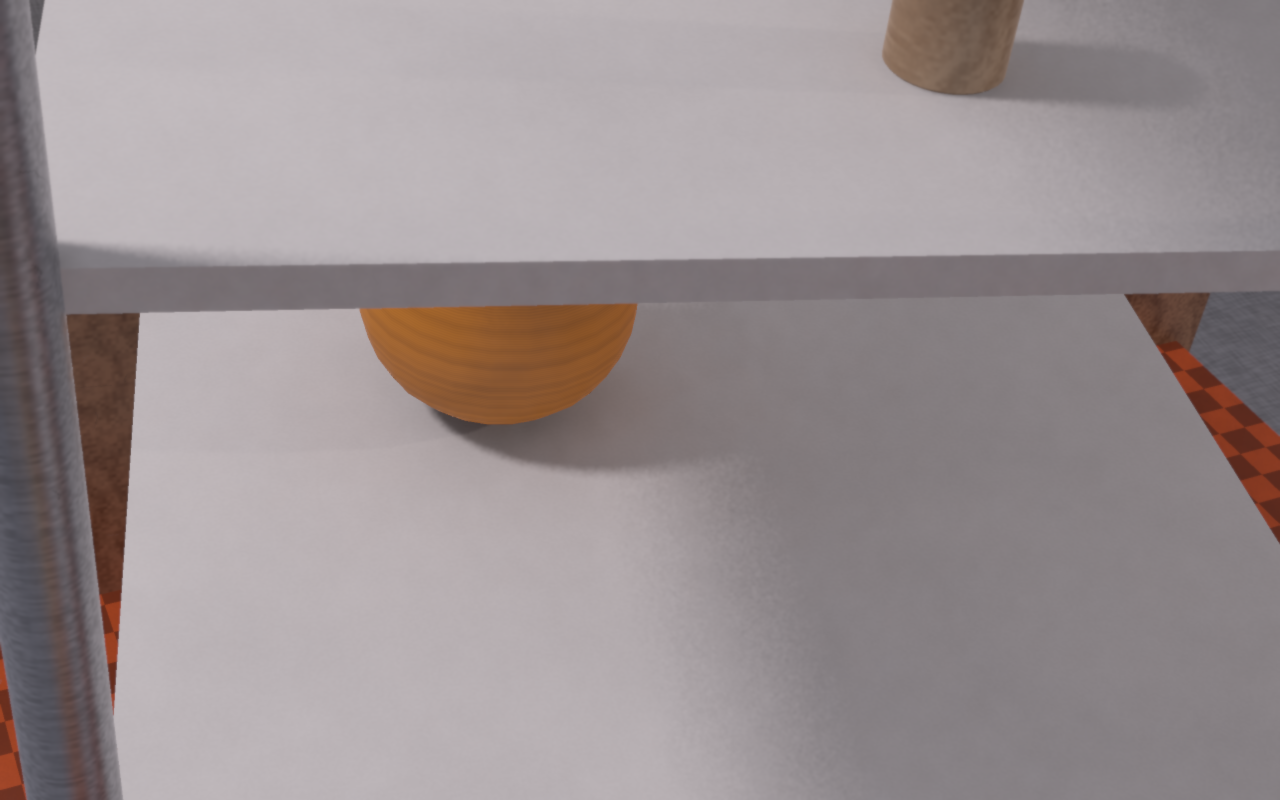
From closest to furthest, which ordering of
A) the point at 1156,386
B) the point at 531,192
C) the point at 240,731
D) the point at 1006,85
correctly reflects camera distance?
the point at 531,192 → the point at 1006,85 → the point at 240,731 → the point at 1156,386

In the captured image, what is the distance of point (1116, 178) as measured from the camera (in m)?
0.25

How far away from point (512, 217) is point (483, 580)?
0.499ft

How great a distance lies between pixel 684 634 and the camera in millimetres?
364

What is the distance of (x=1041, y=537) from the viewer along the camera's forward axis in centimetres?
39.7

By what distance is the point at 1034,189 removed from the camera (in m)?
0.25

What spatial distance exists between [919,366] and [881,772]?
12.8 centimetres

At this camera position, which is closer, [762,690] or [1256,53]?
[1256,53]

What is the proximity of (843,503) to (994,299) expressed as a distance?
0.09 m

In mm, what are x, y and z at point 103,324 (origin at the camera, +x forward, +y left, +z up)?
(655, 190, 27)

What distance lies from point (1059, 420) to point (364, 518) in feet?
0.54

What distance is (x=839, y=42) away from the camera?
0.908 feet

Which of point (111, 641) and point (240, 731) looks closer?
point (240, 731)

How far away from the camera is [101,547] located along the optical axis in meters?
0.72

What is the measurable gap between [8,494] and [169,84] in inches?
2.37

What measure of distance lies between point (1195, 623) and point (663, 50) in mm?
185

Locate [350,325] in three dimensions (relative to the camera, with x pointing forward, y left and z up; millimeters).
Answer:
(431, 68, 17)

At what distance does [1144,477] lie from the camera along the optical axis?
417 millimetres

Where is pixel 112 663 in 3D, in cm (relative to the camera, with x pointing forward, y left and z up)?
(70.4, 20.1, -10.1)

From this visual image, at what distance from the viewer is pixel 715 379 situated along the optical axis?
16.90 inches

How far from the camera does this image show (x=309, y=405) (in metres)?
0.41

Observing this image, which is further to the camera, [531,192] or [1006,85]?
[1006,85]

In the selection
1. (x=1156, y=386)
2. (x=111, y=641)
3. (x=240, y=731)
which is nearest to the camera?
(x=240, y=731)
